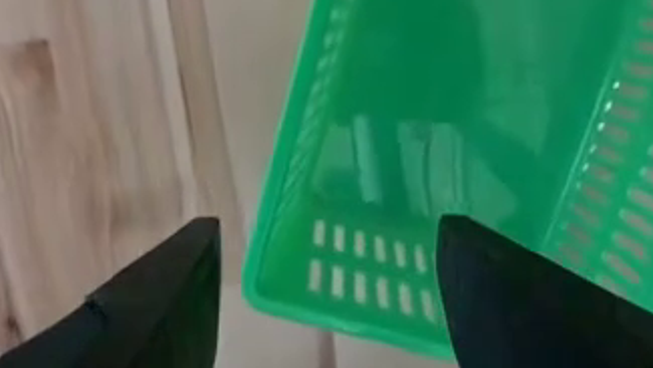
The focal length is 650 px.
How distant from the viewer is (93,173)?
0.779ft

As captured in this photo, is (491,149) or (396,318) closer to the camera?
(396,318)

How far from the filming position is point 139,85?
228 millimetres

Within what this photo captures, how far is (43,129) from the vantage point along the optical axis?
232 millimetres

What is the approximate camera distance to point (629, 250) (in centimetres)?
20.7

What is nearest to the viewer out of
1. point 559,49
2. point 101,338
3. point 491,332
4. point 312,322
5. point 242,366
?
point 101,338

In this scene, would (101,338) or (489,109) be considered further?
(489,109)

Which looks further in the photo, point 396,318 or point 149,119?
point 149,119

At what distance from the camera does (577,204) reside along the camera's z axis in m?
0.24

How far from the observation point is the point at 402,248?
9.54 inches

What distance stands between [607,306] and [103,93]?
19.5 centimetres

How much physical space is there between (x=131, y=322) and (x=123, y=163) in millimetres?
178

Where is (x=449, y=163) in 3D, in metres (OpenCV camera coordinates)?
(0.043, -0.008, 0.238)

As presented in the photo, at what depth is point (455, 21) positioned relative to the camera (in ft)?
0.73

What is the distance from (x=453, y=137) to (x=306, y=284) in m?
0.08

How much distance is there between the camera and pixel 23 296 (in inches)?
9.88

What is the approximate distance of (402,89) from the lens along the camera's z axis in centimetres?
23.0

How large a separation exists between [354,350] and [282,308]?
8.0cm

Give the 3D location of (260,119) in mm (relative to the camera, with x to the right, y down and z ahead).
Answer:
(-24, -23, 233)

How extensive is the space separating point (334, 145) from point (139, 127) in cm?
7.1

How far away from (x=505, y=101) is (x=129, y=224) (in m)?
0.14

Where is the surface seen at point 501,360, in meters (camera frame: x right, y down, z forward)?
(0.022, 0.022, 0.087)

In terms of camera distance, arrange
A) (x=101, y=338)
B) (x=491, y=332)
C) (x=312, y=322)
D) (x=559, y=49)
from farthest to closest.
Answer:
(x=559, y=49) → (x=312, y=322) → (x=491, y=332) → (x=101, y=338)
